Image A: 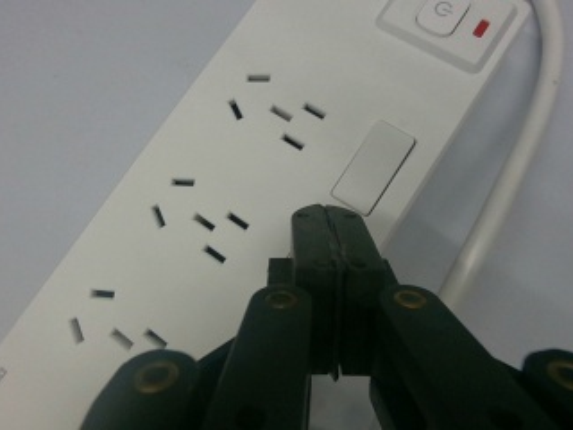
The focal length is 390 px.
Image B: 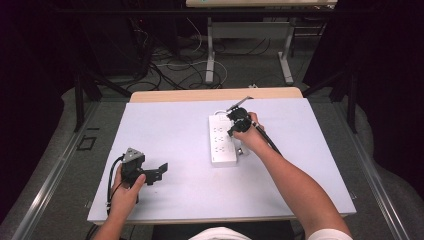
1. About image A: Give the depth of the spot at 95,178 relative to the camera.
It's roughly 164 millimetres from the lens.
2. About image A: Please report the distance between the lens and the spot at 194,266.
Roughly 123 millimetres from the viewpoint.
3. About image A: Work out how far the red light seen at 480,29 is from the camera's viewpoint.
Around 126 millimetres.
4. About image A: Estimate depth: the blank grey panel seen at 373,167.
Its depth is about 122 millimetres.
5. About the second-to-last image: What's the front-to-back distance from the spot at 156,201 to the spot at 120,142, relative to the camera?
By about 36 millimetres.
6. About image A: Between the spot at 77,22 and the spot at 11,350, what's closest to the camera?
The spot at 11,350 sits closer.
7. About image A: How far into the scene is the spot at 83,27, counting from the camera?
The spot at 83,27 sits about 185 millimetres away.
